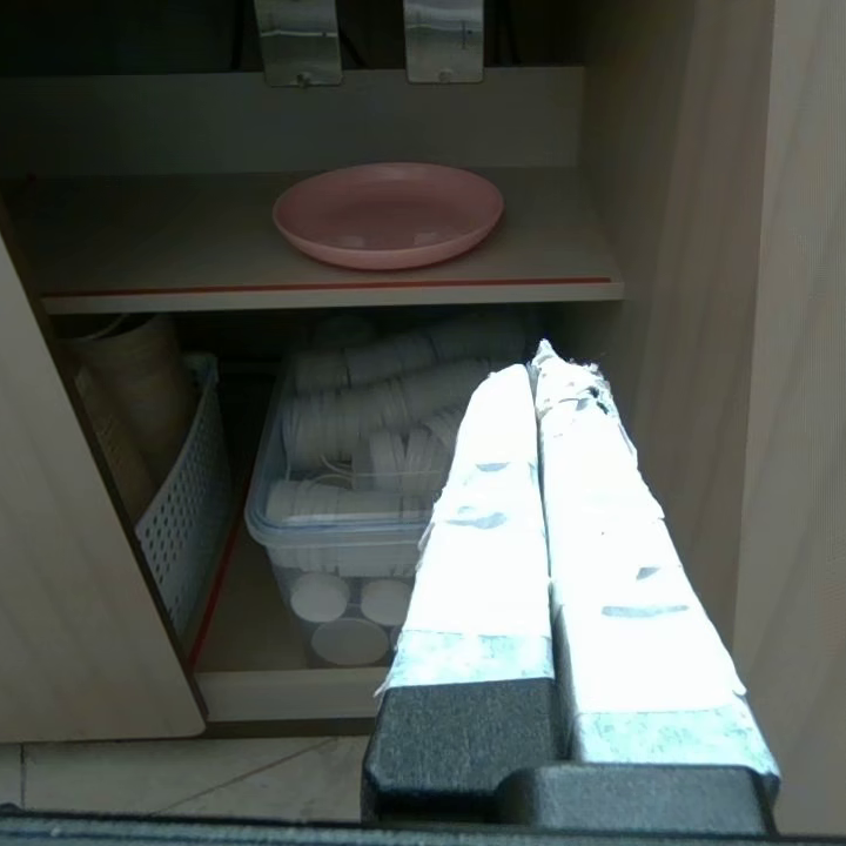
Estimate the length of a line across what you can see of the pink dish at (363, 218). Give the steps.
Real span ~ 19.8 cm
Opposite edges: (276, 226), (504, 206)
Span in pixels = sqrt((504 - 276)**2 + (226 - 206)**2) = 229 px
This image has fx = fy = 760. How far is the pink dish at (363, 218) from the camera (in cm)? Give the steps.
Depth = focal length * real span / span in pixels = 760 * 19.8 / 229 = 65.7 cm
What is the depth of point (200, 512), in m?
0.86
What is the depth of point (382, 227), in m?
0.67
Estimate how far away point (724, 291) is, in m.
0.39
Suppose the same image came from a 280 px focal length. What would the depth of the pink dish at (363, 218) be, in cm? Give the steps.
Depth = focal length * real span / span in pixels = 280 * 19.8 / 229 = 24.2 cm
